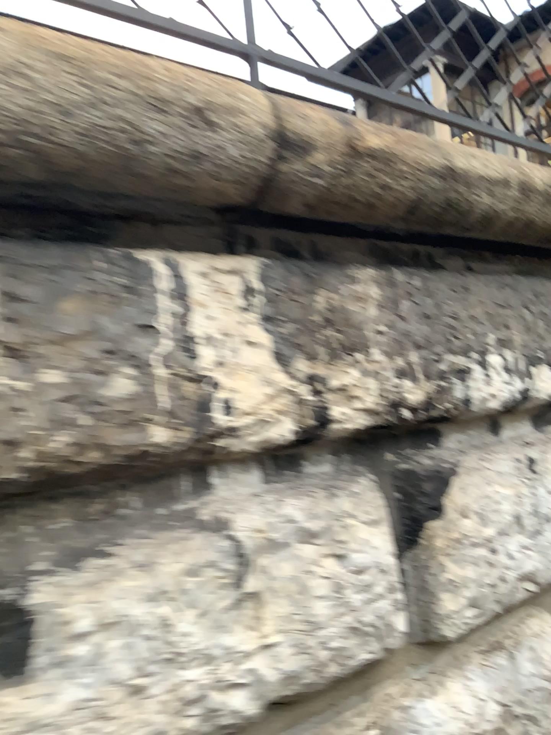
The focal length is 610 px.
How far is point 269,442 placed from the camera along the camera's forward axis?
1.05 metres

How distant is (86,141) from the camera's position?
0.78 meters

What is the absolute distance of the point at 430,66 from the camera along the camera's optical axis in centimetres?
158

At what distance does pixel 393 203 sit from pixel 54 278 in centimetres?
65

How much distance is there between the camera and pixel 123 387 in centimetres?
88

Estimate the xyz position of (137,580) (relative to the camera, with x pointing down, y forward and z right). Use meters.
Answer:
(0.30, 0.85, -0.19)

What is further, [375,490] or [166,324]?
[375,490]

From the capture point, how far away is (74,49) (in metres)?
0.77

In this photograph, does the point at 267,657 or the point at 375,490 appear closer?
the point at 267,657

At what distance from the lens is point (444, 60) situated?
161cm

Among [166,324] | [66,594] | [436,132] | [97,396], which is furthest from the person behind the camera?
[436,132]

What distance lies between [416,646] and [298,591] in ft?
1.39

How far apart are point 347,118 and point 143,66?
410mm

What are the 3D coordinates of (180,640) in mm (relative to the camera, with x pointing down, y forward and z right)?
(397, 866, -132)

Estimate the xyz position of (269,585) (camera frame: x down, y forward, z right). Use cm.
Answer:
(36, 98, -1)

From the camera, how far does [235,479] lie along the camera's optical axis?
3.48ft

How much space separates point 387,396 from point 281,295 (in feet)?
0.99

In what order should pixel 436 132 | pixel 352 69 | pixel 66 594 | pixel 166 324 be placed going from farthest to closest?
pixel 436 132 → pixel 352 69 → pixel 166 324 → pixel 66 594

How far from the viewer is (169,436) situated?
3.00 ft

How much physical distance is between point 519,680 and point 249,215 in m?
1.11

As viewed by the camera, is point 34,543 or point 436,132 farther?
point 436,132

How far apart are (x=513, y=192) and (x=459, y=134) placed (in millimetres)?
281

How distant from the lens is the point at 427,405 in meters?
1.28
